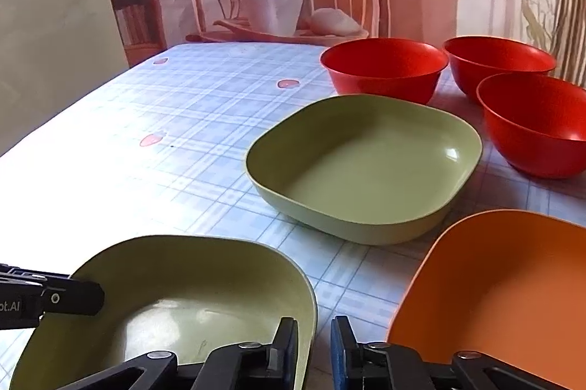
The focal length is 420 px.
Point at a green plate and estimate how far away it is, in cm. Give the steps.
Pixel: (360, 168)
Opposite edges: (266, 132), (455, 195)
Span in the image = √((455 − 266)² + (195 − 132)²) = 199 px
Real span ≈ 14.5 cm
Distance from the camera = focal length × real span ÷ span in the image = 420 × 14.5 ÷ 199 = 30.6 cm
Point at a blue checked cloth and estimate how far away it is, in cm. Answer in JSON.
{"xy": [145, 155], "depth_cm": 36.9}
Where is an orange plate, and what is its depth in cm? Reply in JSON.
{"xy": [560, 300], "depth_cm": 19.9}
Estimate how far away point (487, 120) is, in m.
0.28
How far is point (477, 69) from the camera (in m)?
0.33
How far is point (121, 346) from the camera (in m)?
0.18
